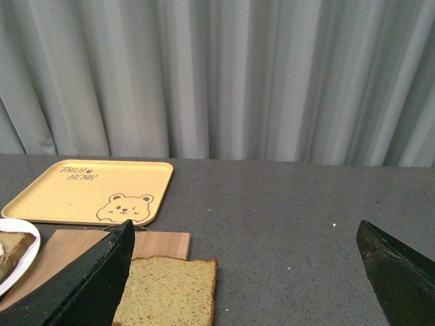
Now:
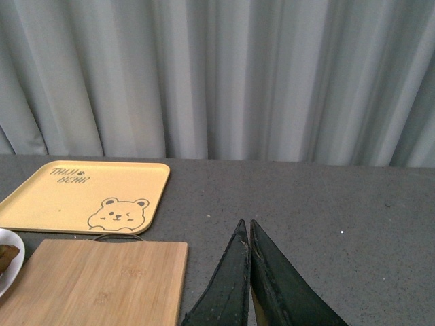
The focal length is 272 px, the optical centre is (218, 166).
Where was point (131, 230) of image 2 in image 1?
[137, 222]
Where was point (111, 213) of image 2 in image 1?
[118, 207]
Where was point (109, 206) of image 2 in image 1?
[116, 200]
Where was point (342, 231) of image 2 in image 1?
[334, 224]
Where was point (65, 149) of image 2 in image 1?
[74, 149]
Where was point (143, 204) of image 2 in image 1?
[147, 199]
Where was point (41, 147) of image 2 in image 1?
[51, 147]
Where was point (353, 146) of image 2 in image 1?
[346, 146]
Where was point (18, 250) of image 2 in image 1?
[35, 238]
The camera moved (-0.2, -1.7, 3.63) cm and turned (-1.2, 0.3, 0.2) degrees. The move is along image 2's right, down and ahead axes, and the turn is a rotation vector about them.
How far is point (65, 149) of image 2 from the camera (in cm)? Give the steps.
Same point in image 1: (74, 149)
Lens distortion: small
Corrected for the turn = (74, 149) rotated by (1.2, -0.3, -0.2) degrees = (72, 144)
Disparity in x = 72 - 65 = 7 px, too small to triangulate
Estimated depth ≈ 69.2 cm
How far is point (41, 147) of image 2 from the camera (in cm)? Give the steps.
Same point in image 1: (51, 147)
Lens distortion: small
Corrected for the turn = (51, 147) rotated by (1.2, -0.3, -0.2) degrees = (49, 142)
Disparity in x = 49 - 41 = 8 px, too small to triangulate
Estimated depth ≈ 70.8 cm
